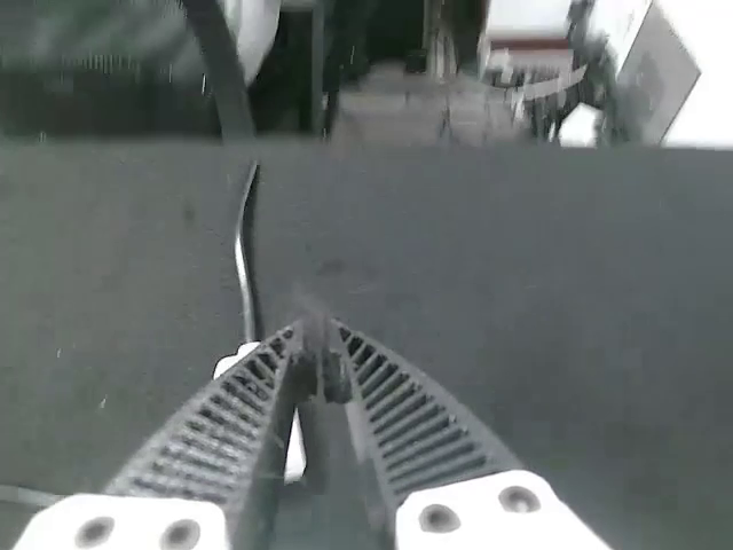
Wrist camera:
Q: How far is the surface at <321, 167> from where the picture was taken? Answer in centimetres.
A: 32.1 centimeters
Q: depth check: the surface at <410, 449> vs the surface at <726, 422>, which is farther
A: the surface at <726, 422>
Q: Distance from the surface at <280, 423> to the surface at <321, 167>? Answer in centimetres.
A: 23.7 centimeters
